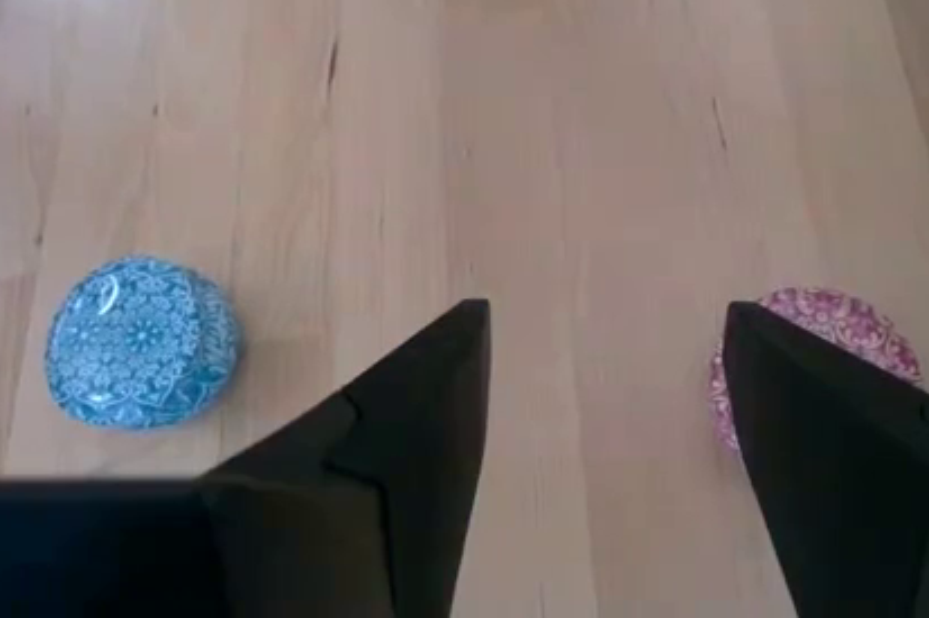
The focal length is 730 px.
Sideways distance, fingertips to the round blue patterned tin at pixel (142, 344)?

Left: 0.153 metres

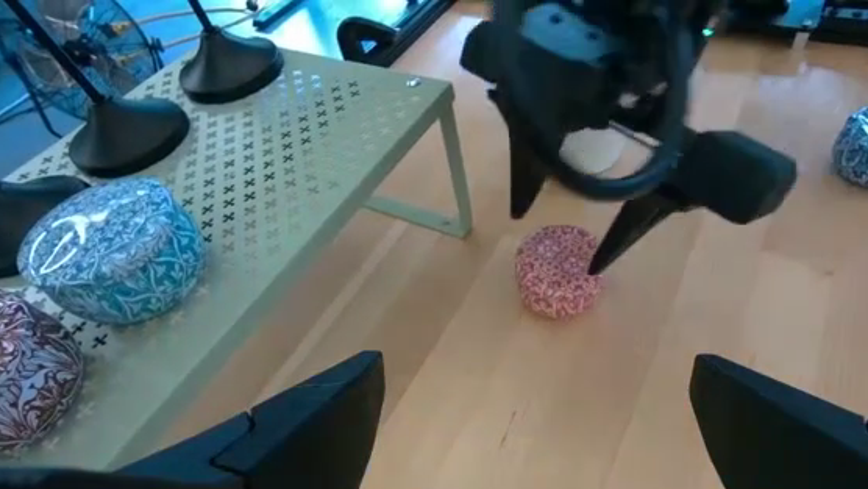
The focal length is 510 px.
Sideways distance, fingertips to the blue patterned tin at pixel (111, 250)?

Left: 0.160 metres

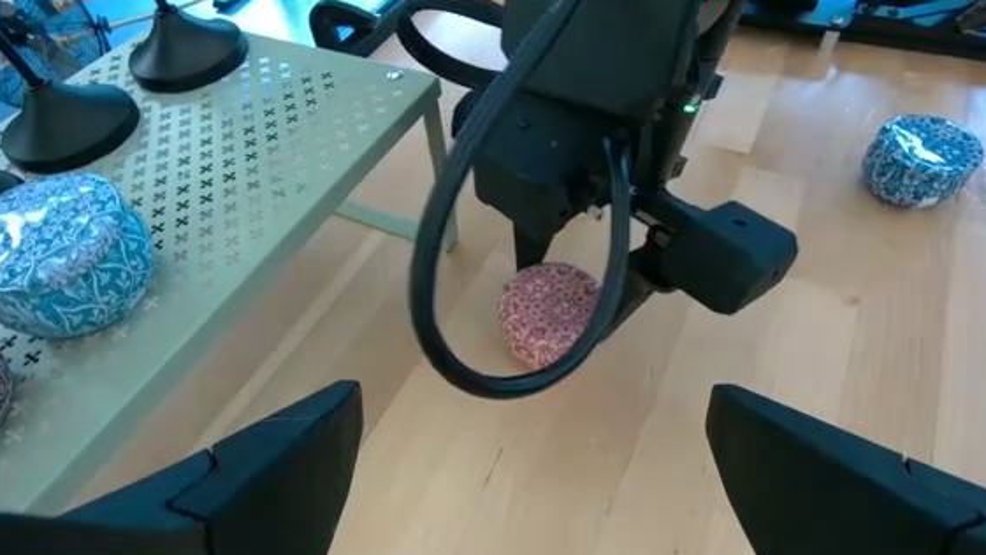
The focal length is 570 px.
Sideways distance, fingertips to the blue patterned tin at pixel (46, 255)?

Left: 0.161 metres

